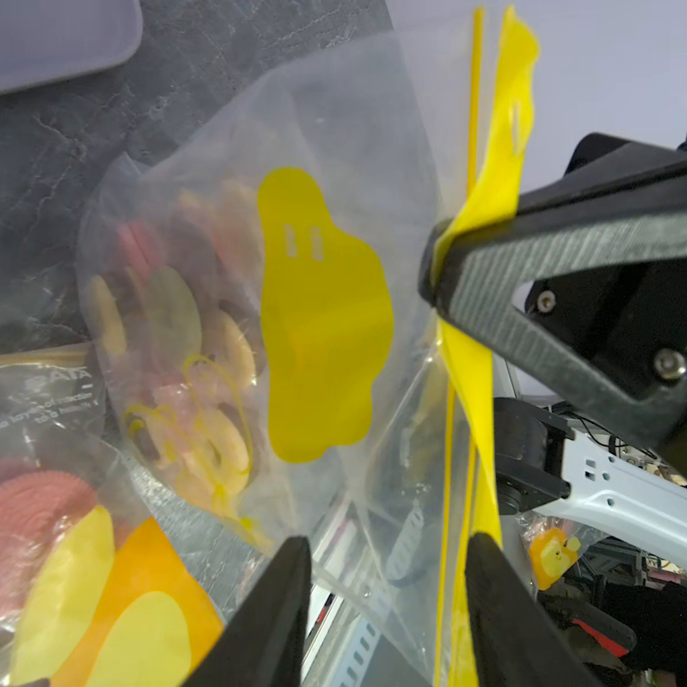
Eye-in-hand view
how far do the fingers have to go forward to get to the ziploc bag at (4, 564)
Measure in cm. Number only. 2.1
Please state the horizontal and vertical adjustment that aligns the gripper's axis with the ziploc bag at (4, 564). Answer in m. left by 0.126, down by 0.033
